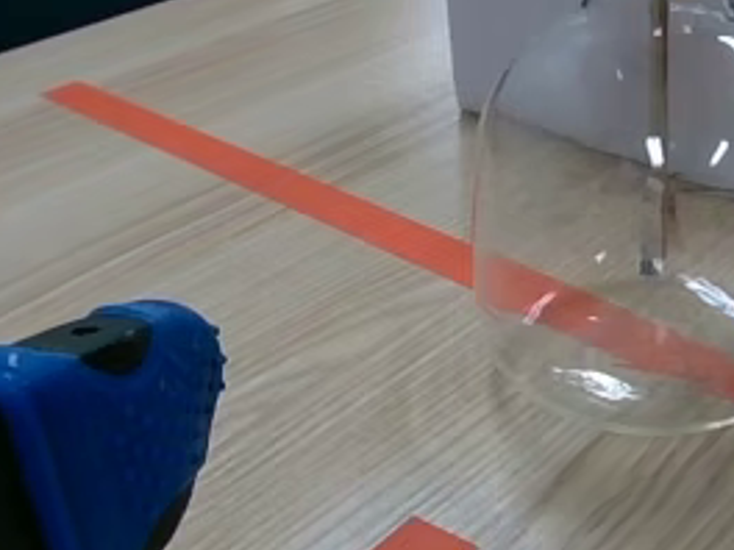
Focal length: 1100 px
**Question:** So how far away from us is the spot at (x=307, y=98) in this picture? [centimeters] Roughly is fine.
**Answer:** 49 centimeters

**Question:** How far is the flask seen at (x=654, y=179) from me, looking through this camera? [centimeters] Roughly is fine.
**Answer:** 23 centimeters

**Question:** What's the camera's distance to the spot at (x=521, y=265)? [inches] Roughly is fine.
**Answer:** 10 inches

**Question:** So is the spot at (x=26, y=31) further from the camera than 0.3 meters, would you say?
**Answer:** yes

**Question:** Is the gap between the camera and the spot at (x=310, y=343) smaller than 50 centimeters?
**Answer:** yes

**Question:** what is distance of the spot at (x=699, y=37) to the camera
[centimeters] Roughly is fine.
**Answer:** 23 centimeters

